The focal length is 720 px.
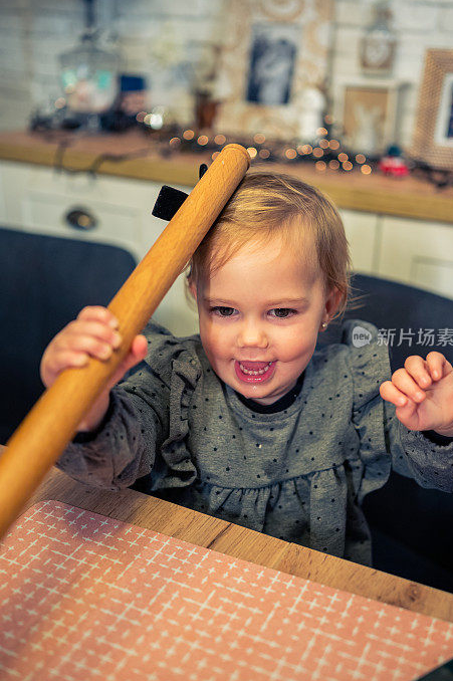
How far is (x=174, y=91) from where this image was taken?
2250 mm

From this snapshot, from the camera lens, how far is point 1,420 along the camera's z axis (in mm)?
1362

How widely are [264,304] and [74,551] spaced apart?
33 centimetres

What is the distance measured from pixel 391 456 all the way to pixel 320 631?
369 millimetres

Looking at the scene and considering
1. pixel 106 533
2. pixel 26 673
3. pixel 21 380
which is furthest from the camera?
pixel 21 380

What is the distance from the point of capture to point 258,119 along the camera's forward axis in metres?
1.98

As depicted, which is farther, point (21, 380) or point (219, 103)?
point (219, 103)

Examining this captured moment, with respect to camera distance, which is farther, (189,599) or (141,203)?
(141,203)

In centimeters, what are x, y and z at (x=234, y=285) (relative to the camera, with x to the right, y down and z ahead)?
(1, -6, 80)

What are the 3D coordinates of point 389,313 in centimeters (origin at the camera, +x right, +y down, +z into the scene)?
(23, -4, 102)

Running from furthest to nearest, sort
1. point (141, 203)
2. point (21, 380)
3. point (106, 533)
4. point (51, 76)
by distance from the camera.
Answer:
1. point (51, 76)
2. point (141, 203)
3. point (21, 380)
4. point (106, 533)

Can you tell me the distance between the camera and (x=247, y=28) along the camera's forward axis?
200cm

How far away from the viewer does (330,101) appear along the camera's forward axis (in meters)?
1.98

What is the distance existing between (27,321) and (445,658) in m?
0.98

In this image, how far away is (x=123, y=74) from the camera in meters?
2.27

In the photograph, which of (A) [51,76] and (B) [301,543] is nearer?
(B) [301,543]

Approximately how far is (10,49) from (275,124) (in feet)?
3.80

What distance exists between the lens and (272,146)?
6.00ft

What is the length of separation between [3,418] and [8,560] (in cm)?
78

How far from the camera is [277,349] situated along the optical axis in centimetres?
82

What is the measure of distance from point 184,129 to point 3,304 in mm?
935

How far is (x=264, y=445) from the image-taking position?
907 millimetres

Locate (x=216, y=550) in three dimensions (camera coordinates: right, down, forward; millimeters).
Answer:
(-9, 186, 642)
